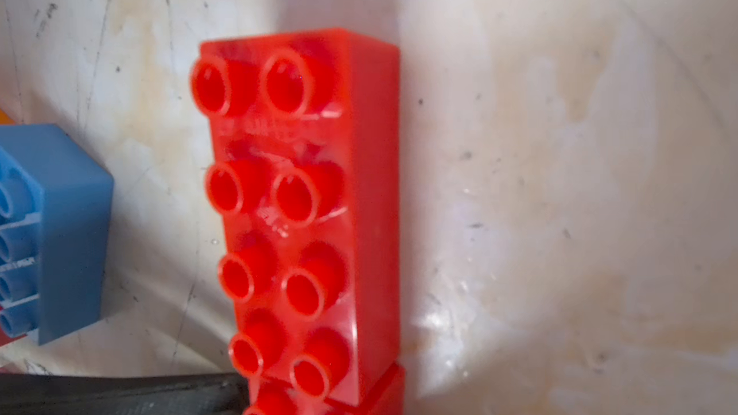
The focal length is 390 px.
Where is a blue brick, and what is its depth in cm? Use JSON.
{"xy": [40, 210], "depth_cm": 11.3}
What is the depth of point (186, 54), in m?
0.100
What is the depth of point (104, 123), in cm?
12.1
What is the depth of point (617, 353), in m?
0.074
